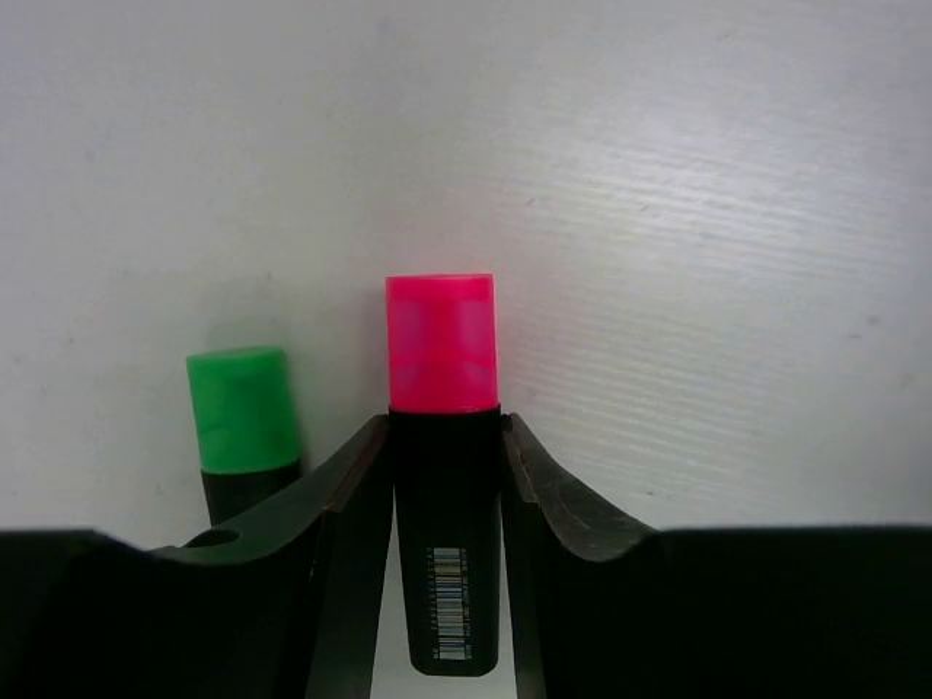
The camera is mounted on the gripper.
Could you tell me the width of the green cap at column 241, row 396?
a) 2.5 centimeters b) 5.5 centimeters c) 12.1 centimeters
a

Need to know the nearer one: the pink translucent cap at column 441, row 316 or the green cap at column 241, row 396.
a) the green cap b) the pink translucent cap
b

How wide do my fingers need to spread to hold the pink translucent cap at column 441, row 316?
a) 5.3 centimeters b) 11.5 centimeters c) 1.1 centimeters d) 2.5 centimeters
d

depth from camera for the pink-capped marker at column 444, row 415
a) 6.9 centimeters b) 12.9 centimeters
b

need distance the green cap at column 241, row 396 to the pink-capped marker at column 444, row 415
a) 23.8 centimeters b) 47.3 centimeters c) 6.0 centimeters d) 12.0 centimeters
c

